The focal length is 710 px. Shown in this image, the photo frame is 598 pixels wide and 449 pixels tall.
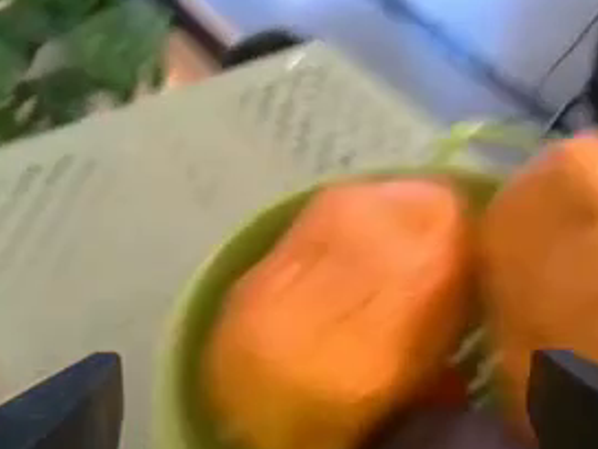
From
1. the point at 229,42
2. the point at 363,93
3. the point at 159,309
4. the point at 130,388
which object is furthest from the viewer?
the point at 229,42

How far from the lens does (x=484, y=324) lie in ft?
0.617

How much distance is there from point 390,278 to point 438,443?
0.128ft

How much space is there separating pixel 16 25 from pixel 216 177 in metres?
0.250

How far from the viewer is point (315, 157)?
0.336 m

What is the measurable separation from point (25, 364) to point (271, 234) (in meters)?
0.107

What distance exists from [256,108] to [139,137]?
0.060 metres

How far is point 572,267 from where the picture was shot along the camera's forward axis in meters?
0.168

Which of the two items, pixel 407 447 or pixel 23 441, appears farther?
pixel 407 447

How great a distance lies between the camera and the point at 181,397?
0.167 meters

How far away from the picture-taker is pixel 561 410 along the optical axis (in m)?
0.097

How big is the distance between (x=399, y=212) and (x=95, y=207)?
16.1 cm

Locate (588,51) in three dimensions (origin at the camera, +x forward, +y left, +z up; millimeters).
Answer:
(2343, -929, 555)

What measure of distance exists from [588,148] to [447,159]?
4.9cm

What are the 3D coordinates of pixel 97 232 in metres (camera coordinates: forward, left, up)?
(0.292, 0.084, -0.003)

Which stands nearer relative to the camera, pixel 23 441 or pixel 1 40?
pixel 23 441

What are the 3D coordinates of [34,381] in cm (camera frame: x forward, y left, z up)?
(23.9, 9.1, -5.4)

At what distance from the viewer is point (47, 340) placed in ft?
0.825

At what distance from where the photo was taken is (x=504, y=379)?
0.179m

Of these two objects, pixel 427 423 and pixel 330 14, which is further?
pixel 330 14

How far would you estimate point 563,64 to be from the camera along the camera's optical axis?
89.58 inches

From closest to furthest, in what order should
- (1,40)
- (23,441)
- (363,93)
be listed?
1. (23,441)
2. (363,93)
3. (1,40)

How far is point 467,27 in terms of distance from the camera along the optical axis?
241.0 centimetres
